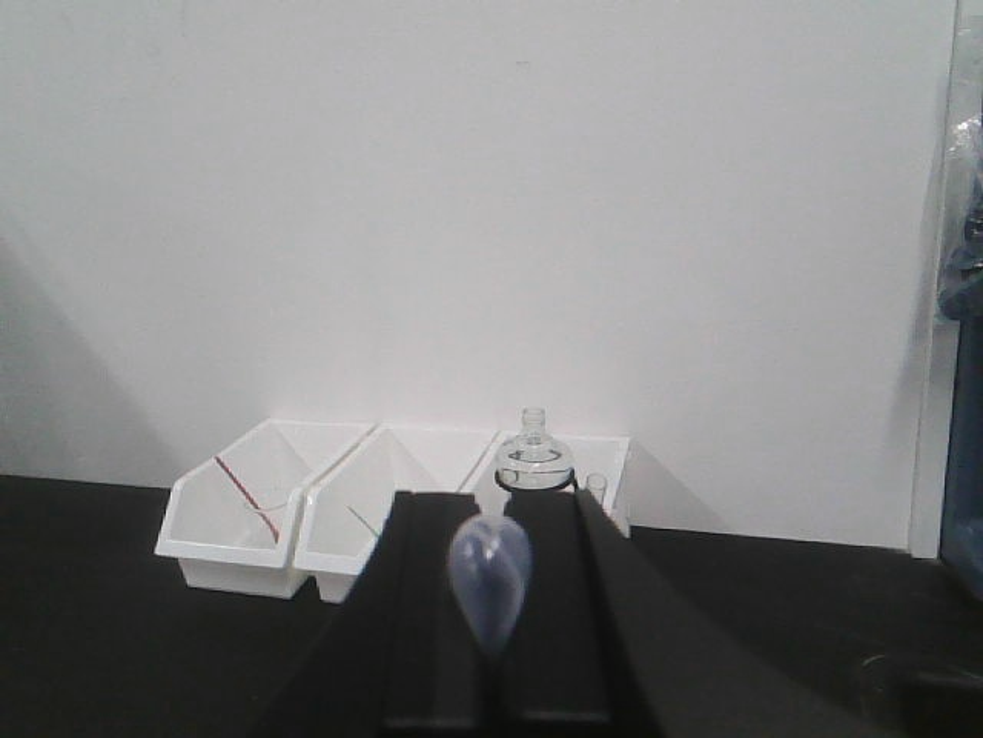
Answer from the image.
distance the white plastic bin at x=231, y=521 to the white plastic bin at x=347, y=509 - 16.0 centimeters
